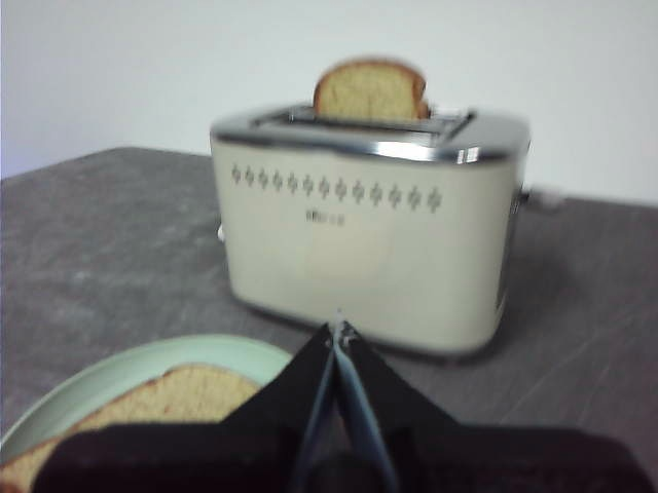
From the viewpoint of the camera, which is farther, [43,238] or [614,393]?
[43,238]

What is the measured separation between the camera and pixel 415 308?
0.346 meters

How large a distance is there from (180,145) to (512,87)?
62.6cm

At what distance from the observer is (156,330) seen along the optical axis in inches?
16.58

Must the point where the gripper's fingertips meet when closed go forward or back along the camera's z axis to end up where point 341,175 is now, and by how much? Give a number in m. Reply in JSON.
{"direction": "forward", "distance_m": 0.187}

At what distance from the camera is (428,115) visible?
36.9 cm

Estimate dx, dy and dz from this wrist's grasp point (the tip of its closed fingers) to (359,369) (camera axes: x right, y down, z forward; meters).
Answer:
(0.005, 0.001, -0.033)

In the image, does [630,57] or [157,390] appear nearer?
[157,390]

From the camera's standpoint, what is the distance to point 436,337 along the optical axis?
35.2 centimetres

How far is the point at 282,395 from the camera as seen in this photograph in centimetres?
8.9

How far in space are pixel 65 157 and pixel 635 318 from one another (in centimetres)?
110.1

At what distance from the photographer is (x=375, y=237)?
1.088 ft

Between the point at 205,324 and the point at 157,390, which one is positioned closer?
the point at 157,390

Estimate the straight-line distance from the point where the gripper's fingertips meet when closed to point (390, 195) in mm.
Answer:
192

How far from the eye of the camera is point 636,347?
15.08 inches

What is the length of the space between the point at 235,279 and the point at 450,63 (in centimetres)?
45.9

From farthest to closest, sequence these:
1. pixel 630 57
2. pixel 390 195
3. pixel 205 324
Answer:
pixel 630 57
pixel 205 324
pixel 390 195

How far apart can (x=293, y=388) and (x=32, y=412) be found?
295 millimetres

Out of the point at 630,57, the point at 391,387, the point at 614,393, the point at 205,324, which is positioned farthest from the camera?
the point at 630,57

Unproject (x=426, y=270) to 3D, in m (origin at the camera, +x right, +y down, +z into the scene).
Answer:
(0.063, 0.018, 0.329)

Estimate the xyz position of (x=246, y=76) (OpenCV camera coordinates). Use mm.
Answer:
(-157, -292, 804)

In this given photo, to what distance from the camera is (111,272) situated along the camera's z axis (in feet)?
1.695

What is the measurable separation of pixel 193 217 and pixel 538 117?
506 millimetres

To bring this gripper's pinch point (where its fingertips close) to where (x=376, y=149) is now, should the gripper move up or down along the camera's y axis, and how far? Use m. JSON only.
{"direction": "up", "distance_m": 0.089}

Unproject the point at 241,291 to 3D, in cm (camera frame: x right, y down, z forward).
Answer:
(-8.8, 4.2, 42.2)

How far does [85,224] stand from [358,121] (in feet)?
1.525

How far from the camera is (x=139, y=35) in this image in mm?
848
